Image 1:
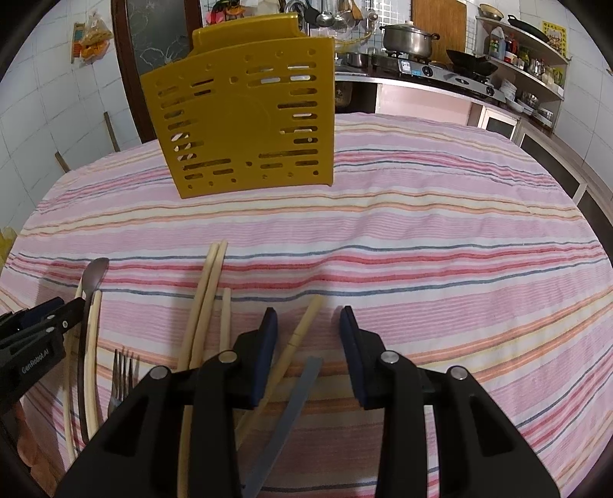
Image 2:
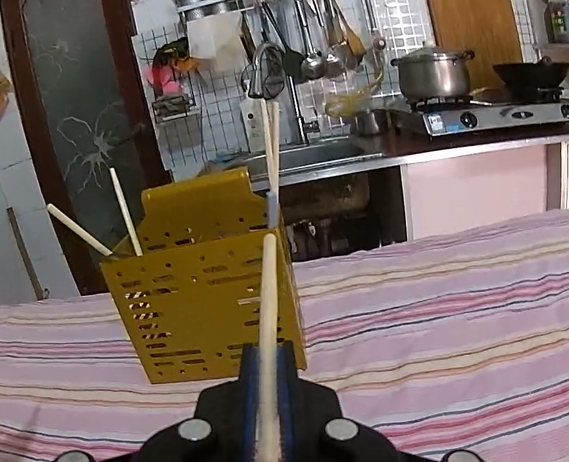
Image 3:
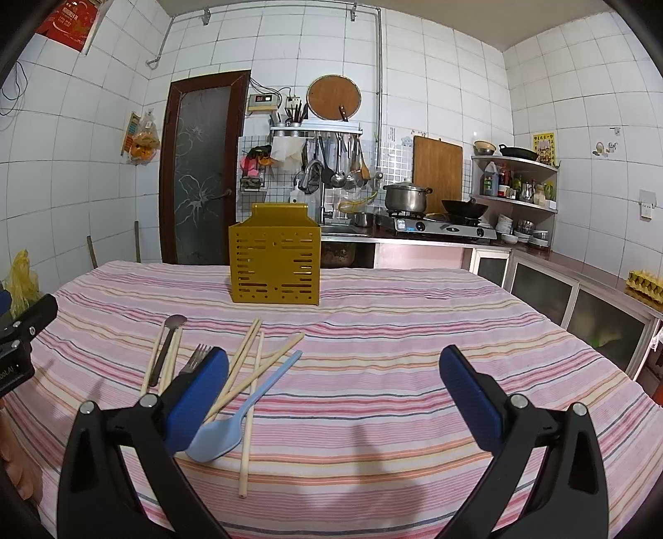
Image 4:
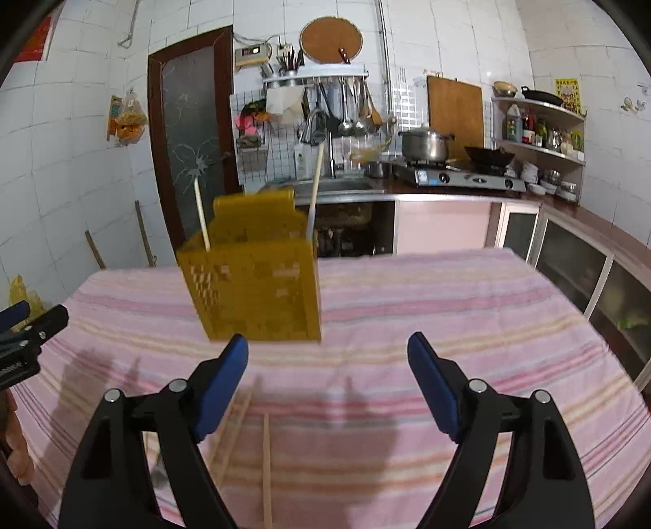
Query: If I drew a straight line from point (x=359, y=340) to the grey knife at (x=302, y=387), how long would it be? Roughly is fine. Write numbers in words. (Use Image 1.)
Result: Thirty-nine millimetres.
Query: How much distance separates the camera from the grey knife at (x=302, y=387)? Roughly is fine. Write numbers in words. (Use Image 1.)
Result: Ninety-nine millimetres.
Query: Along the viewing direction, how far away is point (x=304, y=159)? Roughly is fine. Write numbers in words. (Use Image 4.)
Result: One thousand three hundred fifty-two millimetres.
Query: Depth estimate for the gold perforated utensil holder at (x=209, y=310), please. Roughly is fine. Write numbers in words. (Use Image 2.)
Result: Three hundred thirteen millimetres.
